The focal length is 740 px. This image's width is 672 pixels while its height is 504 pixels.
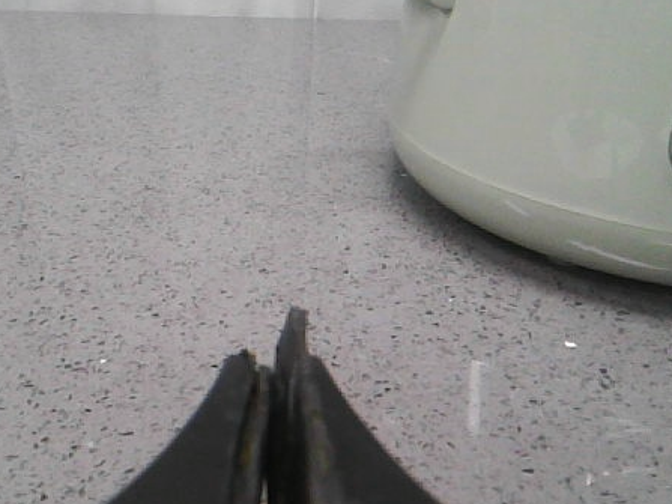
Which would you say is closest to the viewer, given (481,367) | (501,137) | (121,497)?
(121,497)

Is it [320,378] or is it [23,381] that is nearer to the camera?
[320,378]

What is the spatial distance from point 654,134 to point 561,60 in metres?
0.039

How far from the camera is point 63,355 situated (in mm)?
238

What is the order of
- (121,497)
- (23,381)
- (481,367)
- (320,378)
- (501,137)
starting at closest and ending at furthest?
(121,497)
(320,378)
(23,381)
(481,367)
(501,137)

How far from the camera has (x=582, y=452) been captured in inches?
8.54

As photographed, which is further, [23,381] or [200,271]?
[200,271]

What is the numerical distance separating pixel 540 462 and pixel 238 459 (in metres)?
0.144

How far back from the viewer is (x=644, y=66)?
0.805 feet

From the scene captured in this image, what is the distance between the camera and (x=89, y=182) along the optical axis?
1.184 feet

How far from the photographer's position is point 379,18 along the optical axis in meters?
0.760

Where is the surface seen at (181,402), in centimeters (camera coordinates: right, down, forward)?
(-4.7, 4.6, 22.2)

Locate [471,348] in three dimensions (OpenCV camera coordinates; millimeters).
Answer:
(46, 33, 258)

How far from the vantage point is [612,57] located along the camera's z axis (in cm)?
24.9

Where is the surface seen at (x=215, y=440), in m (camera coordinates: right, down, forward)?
(-0.015, 0.023, 0.090)

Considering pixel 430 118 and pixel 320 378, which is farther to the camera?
pixel 430 118

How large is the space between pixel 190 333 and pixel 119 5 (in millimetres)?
571

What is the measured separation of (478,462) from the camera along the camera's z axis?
0.210 m

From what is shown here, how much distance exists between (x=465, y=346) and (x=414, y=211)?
11.0 cm

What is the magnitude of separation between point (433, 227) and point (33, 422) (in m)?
0.194

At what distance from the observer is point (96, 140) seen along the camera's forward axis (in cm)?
41.4

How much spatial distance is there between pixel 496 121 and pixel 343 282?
8.4 cm

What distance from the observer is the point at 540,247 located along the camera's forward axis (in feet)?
0.965
